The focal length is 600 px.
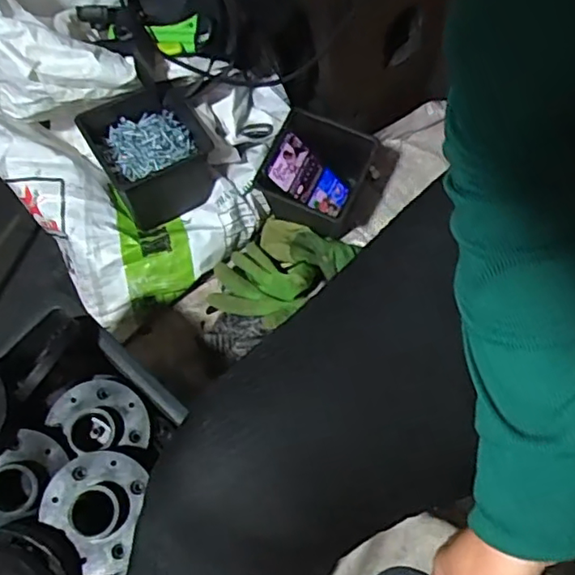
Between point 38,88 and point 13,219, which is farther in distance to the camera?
point 13,219

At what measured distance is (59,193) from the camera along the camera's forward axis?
2.569ft

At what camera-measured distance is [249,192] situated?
2.732ft

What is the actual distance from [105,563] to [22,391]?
0.538 feet

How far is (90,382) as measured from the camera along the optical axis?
57.3 centimetres

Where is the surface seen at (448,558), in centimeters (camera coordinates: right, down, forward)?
(10.7, 18.0, 40.0)

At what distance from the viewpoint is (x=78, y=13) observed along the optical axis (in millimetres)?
790

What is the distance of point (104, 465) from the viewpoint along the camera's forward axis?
0.515m

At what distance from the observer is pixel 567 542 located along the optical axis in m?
0.347

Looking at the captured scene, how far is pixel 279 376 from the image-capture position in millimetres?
373

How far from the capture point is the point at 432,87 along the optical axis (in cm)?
92.0

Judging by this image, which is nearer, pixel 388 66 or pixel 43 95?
pixel 43 95

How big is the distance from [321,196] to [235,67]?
8.06 inches

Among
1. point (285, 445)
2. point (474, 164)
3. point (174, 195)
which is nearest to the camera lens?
point (474, 164)

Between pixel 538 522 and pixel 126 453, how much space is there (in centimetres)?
34.5

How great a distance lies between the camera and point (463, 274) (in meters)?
0.353

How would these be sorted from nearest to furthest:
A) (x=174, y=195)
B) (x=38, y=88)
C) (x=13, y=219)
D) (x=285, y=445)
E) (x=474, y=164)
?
(x=474, y=164), (x=285, y=445), (x=38, y=88), (x=174, y=195), (x=13, y=219)

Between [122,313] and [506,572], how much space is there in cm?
58.6

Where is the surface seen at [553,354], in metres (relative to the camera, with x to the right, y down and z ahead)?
(0.147, 0.037, 0.333)

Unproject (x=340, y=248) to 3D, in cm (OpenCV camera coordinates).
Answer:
(7.4, -5.5, 84.5)

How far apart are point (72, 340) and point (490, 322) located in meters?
0.394

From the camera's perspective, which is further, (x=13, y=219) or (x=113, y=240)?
(x=13, y=219)

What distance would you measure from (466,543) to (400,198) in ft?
2.000
